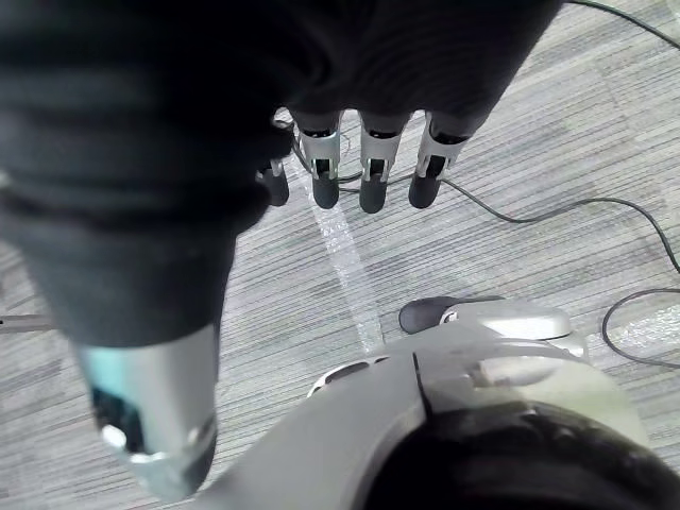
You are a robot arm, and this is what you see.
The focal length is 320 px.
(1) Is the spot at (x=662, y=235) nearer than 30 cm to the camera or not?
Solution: Nope
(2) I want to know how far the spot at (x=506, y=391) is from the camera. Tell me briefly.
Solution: Roughly 11.0 cm from the viewpoint.
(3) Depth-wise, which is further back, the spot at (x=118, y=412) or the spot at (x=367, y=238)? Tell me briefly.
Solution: Looks like the spot at (x=367, y=238).
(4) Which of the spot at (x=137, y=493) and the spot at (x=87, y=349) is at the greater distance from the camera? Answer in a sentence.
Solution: The spot at (x=137, y=493), it's more distant.
